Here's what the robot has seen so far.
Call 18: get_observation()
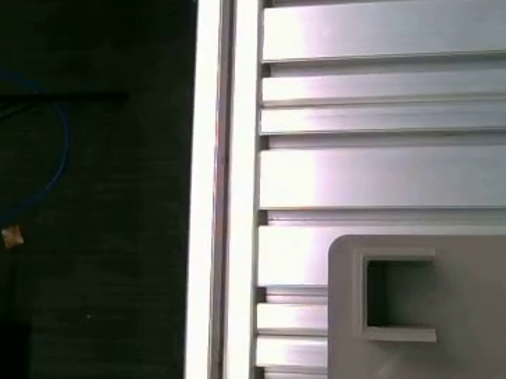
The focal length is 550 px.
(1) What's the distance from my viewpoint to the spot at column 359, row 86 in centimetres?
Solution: 28.8
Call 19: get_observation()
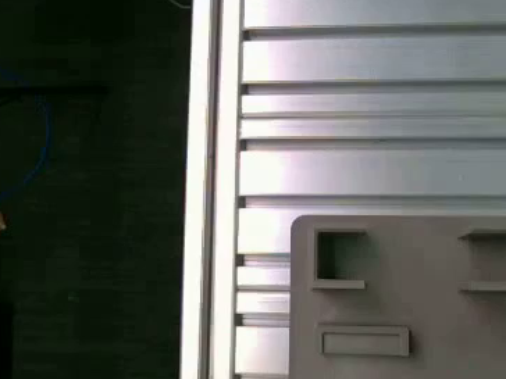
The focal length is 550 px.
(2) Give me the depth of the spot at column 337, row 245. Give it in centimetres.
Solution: 26.6
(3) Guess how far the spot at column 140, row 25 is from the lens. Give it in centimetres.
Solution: 126.8
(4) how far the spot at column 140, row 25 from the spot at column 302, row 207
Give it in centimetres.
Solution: 108.7
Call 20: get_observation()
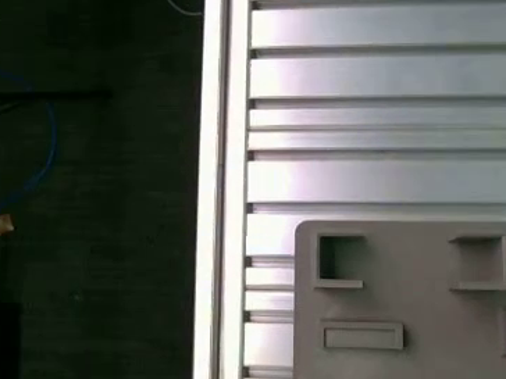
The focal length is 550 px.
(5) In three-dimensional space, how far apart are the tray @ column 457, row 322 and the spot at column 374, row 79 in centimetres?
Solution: 18.6
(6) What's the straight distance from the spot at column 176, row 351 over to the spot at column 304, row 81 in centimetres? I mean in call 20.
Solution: 98.5
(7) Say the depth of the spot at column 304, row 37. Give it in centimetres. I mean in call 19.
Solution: 29.8
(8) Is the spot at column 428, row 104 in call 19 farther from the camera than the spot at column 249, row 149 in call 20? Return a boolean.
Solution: False
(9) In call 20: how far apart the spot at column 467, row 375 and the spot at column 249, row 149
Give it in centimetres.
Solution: 22.7
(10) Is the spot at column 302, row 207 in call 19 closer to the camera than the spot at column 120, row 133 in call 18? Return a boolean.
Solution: True
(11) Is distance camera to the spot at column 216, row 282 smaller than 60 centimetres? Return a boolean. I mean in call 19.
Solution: True
